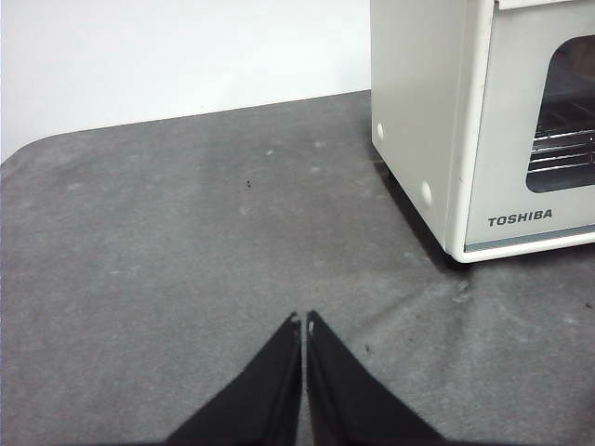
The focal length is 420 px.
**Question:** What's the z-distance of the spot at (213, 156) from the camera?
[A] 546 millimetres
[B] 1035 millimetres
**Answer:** [A] 546 millimetres

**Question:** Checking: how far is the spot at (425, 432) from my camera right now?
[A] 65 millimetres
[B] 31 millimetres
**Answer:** [A] 65 millimetres

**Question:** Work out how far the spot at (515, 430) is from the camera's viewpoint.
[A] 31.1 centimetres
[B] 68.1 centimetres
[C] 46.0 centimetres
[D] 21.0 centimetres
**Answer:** [D] 21.0 centimetres

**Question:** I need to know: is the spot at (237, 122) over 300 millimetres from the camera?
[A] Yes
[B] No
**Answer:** [A] Yes

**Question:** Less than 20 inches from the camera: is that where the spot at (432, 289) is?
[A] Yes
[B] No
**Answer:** [A] Yes

